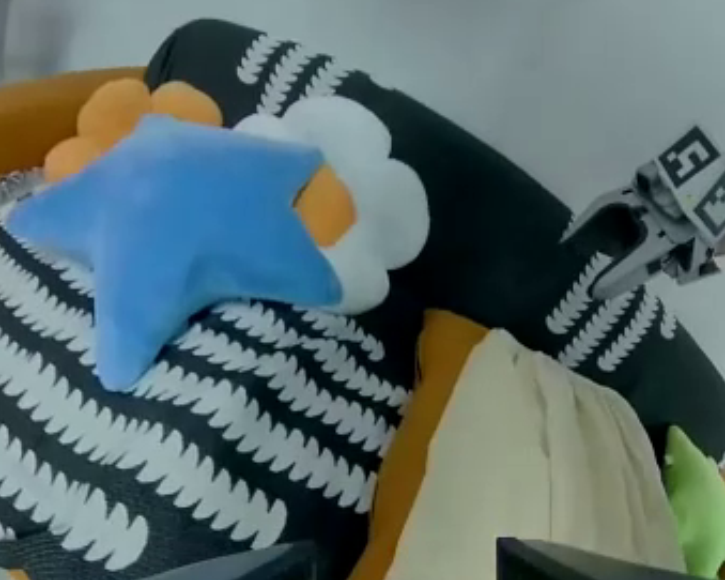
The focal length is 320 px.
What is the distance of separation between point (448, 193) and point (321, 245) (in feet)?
0.692

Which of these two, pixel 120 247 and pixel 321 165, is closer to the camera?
pixel 120 247

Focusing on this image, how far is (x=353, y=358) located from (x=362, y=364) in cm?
1.5

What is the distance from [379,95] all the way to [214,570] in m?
0.595

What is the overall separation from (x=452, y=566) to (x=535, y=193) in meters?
0.530

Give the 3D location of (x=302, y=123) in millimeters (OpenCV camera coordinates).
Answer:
(-87, -241, 469)

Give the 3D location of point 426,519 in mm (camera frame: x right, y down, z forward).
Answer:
(40, 150, 175)

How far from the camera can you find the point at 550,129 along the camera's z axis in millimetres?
484

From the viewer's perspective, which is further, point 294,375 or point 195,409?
point 294,375

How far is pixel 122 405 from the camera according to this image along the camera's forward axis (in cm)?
24.1

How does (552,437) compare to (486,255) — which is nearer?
(552,437)

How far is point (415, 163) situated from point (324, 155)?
0.140 meters

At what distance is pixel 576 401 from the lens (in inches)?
12.00

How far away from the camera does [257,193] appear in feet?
1.126

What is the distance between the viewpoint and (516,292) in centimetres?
51.2

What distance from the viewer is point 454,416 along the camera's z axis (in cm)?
25.4

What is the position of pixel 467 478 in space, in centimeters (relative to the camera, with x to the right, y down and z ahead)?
(7.6, 13.5, 19.9)

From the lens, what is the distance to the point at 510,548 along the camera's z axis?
65 millimetres

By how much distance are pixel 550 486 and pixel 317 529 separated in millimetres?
200

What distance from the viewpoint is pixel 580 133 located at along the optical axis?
18.39 inches

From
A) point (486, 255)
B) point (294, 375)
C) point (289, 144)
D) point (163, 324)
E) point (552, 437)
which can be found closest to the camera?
point (552, 437)

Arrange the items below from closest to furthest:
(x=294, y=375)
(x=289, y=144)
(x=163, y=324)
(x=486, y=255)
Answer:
(x=163, y=324) → (x=294, y=375) → (x=289, y=144) → (x=486, y=255)

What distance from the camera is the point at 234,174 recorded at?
329mm
